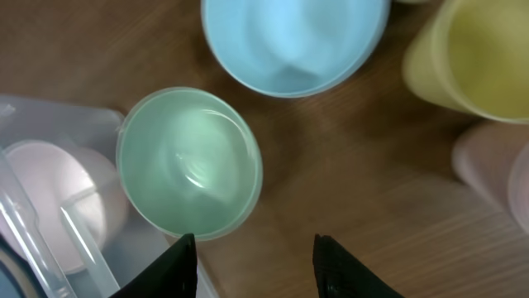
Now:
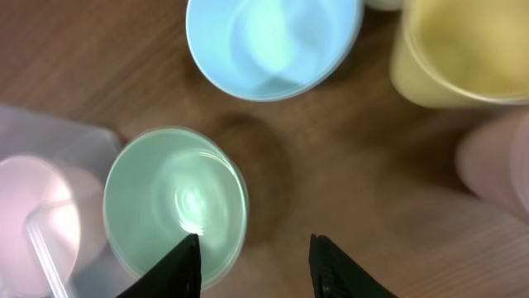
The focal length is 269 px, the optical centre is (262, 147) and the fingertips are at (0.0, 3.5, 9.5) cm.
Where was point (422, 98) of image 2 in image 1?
[431, 96]
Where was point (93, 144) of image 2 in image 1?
[100, 125]
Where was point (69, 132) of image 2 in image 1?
[73, 115]
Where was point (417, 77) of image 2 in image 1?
[430, 78]
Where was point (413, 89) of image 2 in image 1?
[423, 88]
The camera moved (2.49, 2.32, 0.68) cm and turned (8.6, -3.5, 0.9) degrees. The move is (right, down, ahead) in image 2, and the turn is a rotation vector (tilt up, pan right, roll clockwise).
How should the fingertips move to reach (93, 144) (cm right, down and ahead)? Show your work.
Match in image 1: (100, 125)
Lens distortion: small
With the camera's turn undone = (100, 125) rotated by (-8.6, 3.5, -0.9) degrees = (122, 168)
Parallax in x = 122 - 93 = 29 px
Pixels from centre = 122 - 262 = -140 px
Depth = (focal length * move right - pixels from centre * move ahead) / parallax = (269 * 2.49 - (-140) * 0.68) / 29 = (669.81 - (-95.2)) / 29 = 765.01 / 29 = 26.4 cm
Right of the camera = (x - centre x) * depth / focal length = (93 - 262) * 26.4 / 269 = -16.6 cm
Down from the camera = (y - centre y) * depth / focal length = (144 - 147) * 26.4 / 269 = -0.3 cm
From the fingertips = (right, down, depth) - fingertips = (-16.6, -0.3, 26.4) - (0.0, 3.5, 9.5) = (-16.6, -3.8, 16.9) cm
Would the fingertips close on that exact spot? no
